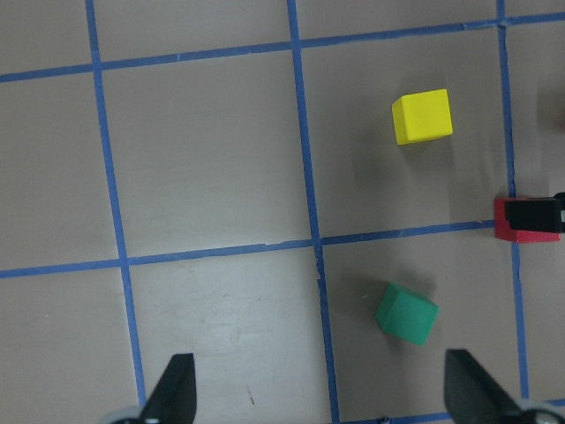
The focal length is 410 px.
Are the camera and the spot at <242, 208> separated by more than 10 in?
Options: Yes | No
Yes
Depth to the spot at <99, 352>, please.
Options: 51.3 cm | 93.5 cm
51.3 cm
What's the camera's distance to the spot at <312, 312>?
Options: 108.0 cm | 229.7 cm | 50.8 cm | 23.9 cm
50.8 cm
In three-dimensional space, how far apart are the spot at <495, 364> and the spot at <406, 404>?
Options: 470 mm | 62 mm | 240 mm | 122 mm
122 mm
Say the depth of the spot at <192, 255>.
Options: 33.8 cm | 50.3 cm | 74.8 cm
50.3 cm
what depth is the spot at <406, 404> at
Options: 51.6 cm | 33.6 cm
51.6 cm
